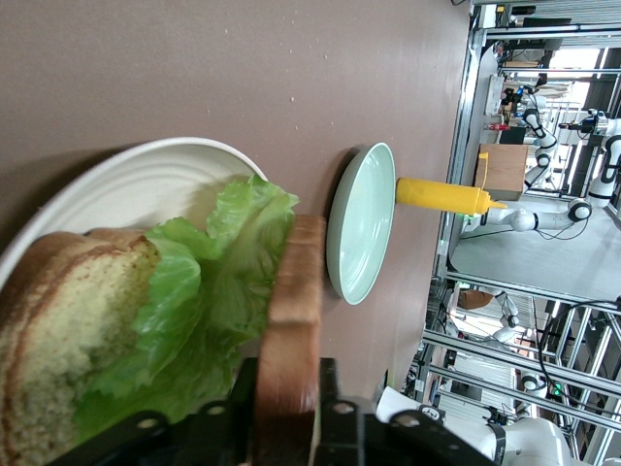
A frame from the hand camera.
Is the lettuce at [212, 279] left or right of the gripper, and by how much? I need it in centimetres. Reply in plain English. The arm's lateral step to align the jaws with the lettuce at [212, 279] is 4.4 cm to the left.
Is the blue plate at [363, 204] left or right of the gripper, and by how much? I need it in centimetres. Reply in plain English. The arm's lateral step to align the jaws with the blue plate at [363, 204] is 7.4 cm to the right.
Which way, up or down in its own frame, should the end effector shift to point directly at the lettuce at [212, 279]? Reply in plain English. To aim directly at the lettuce at [212, 279], the end effector must shift, in its own frame, up.
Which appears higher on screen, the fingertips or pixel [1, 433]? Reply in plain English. In the picture, the fingertips appear higher than pixel [1, 433].
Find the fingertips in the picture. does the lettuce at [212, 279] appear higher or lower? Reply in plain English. In the picture, the lettuce at [212, 279] appears higher than the fingertips.
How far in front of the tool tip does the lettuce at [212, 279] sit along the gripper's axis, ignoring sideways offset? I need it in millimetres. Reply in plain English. In the pointing direction, the distance still to close between the jaws and the lettuce at [212, 279] is 38 mm.
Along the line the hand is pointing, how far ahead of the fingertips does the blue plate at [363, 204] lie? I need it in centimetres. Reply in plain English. The blue plate at [363, 204] lies ahead of the gripper tips, along the gripper axis, by 33.4 cm.
